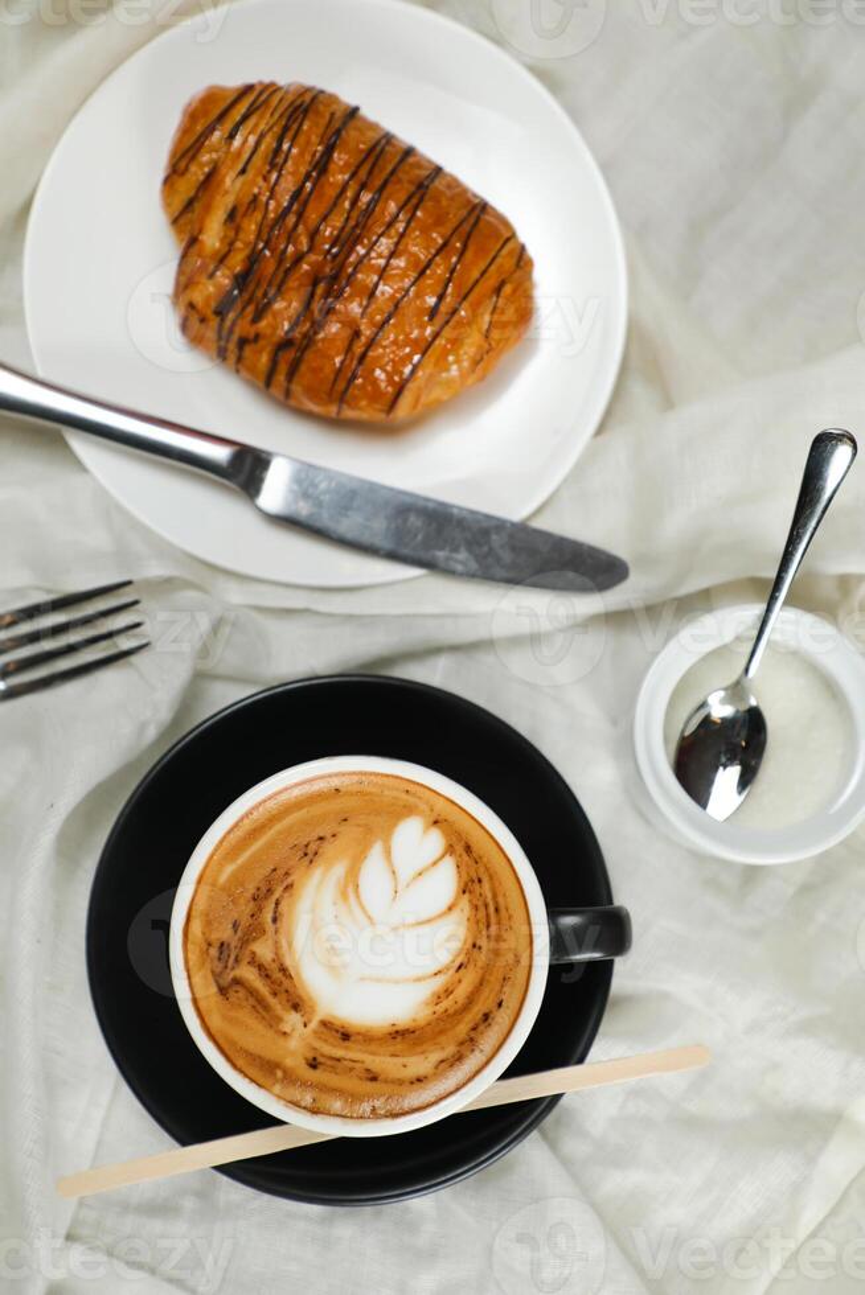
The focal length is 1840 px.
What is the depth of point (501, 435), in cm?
55.2
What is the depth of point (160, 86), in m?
0.541
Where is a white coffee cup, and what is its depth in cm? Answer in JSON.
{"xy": [558, 923], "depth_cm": 47.2}
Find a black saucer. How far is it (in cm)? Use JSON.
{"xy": [175, 838], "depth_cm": 51.5}
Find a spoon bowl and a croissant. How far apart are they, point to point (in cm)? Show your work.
Spoon bowl: pixel (721, 749), depth ≈ 53.9 cm
Croissant: pixel (335, 257), depth ≈ 53.0 cm
Offset across the image ≈ 18.2 cm
Depth offset = 53.9 - 53.0 = 0.9 cm
Total distance = √(offset across the image² + depth offset²) = √(18.2² + 0.9²) = 18.2 cm
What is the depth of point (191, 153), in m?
0.532
